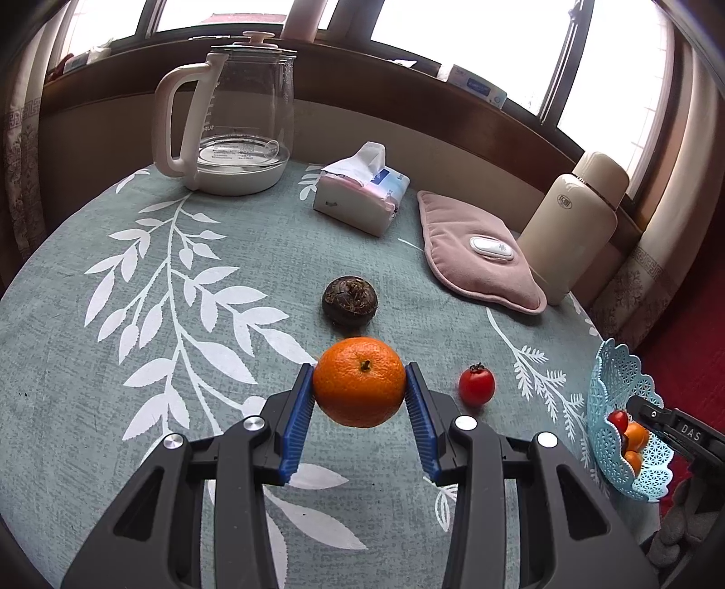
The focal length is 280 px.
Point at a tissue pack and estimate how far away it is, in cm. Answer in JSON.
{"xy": [361, 193], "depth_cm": 29.3}
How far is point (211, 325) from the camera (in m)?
0.170
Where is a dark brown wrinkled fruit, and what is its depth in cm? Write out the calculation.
Location: (348, 297)
Edge pixels: (321, 301), (377, 301)
Size in pixels = 377 - 321 = 56 px
Real size ≈ 4.1 cm
Depth = focal length · real size / size in pixels = 280 · 4.1 / 56 = 20.5 cm
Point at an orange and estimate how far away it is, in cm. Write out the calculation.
Location: (358, 377)
Edge pixels: (312, 382), (404, 382)
Size in pixels = 404 - 312 = 92 px
Real size ≈ 3.7 cm
Depth = focal length · real size / size in pixels = 280 · 3.7 / 92 = 11.3 cm
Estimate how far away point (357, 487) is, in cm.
12.9
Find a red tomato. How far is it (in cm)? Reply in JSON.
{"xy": [476, 385], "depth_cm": 18.2}
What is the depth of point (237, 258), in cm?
21.9
